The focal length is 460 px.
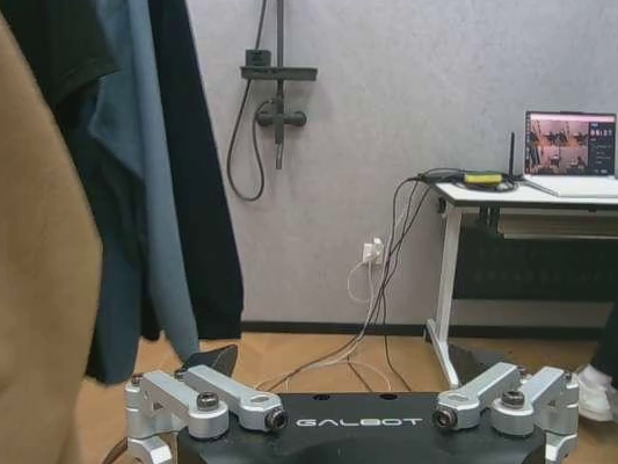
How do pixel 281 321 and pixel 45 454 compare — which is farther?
pixel 281 321

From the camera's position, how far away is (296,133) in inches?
72.60

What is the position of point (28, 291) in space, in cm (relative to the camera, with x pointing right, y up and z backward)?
(-28.1, -6.0, -46.0)

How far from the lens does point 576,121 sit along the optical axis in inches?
63.98

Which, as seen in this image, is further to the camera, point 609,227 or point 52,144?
point 609,227

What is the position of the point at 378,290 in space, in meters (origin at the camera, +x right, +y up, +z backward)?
(0.308, -0.261, -2.007)

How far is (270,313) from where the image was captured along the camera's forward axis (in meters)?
2.057

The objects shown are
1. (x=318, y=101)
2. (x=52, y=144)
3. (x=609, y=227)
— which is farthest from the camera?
(x=318, y=101)

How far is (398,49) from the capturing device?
1.748 m

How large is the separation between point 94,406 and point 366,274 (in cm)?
116.6

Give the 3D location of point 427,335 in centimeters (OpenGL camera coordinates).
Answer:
(53.0, -46.6, -201.4)

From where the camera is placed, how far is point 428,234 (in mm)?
1922

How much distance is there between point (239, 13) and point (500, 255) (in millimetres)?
1350

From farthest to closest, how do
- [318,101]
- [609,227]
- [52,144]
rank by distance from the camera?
1. [318,101]
2. [609,227]
3. [52,144]

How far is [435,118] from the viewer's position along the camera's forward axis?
5.941 ft

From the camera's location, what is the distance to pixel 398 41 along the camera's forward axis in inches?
68.55

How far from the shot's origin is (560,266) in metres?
1.749

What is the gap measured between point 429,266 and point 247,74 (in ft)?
3.510

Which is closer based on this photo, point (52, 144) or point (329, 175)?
point (52, 144)

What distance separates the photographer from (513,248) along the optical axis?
173.4 centimetres

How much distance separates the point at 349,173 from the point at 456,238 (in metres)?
0.504

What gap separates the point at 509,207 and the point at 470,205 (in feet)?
0.390

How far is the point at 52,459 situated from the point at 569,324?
7.043ft
